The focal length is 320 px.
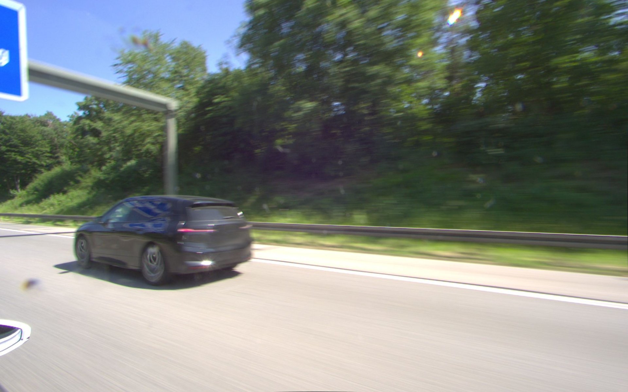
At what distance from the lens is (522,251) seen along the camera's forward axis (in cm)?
1039

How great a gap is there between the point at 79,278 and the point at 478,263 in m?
9.25

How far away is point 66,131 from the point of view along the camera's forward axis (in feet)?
183

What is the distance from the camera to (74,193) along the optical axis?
36.5 meters

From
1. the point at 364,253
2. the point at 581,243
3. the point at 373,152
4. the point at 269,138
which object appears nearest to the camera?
the point at 581,243

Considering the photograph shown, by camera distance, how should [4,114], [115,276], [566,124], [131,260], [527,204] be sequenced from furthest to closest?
[4,114]
[566,124]
[527,204]
[115,276]
[131,260]

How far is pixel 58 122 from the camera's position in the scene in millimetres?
59424

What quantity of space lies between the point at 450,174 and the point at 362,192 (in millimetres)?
4357

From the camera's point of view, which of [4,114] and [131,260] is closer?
[131,260]

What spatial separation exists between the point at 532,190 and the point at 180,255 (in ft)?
42.3

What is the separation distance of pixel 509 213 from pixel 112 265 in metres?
13.0

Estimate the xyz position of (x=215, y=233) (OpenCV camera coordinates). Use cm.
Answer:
(-158, 48, 513)

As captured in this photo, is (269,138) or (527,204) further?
(269,138)

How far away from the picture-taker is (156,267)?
5.92 m

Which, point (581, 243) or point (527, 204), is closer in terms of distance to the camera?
point (581, 243)

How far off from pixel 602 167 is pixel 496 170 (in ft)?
12.2

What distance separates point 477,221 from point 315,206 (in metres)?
8.16

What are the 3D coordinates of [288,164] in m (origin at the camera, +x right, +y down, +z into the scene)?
(-1.75, -2.45, 21.86)

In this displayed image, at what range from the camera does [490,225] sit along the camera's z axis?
1151cm

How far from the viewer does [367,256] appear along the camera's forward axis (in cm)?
951

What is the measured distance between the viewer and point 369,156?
2050 centimetres

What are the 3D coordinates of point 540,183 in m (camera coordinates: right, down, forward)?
(9.30, -0.73, 13.24)

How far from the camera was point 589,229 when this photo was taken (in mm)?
10272
